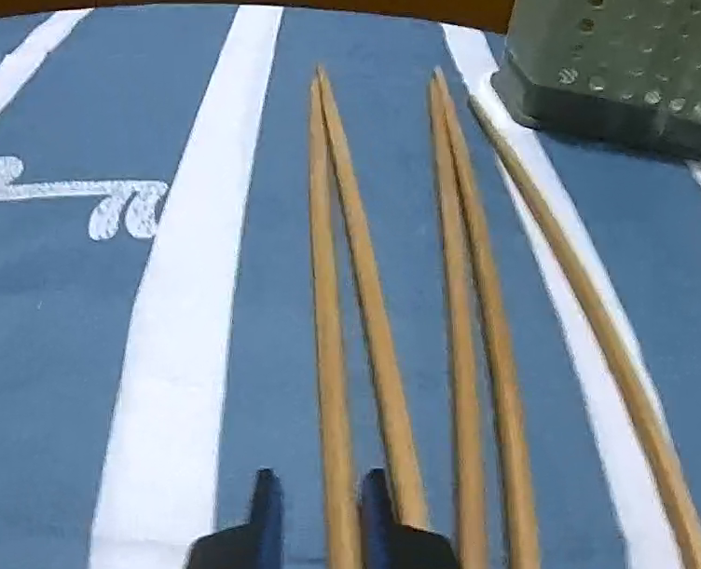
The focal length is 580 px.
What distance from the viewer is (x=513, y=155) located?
240mm

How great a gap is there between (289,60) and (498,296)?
18.5cm

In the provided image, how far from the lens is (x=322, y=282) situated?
0.575 feet

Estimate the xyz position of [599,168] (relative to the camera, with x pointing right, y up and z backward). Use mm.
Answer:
(121, 59, -257)

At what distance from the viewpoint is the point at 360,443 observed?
139 millimetres

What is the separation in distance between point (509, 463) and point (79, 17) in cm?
36.9

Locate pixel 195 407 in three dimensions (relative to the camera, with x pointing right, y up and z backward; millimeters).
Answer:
(-40, -31, -140)

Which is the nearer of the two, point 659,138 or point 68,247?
point 68,247

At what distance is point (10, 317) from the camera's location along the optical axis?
15.2cm

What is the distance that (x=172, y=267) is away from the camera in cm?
17.3

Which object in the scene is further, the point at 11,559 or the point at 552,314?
the point at 552,314

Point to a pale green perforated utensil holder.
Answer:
(641, 14)

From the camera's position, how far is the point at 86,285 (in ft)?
0.537

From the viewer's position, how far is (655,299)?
19.5 centimetres

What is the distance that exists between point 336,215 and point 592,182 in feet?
0.419

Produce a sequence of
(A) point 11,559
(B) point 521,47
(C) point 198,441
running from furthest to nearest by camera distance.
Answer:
(B) point 521,47
(C) point 198,441
(A) point 11,559

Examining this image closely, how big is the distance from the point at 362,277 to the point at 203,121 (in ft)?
0.374

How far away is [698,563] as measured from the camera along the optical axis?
0.389 feet
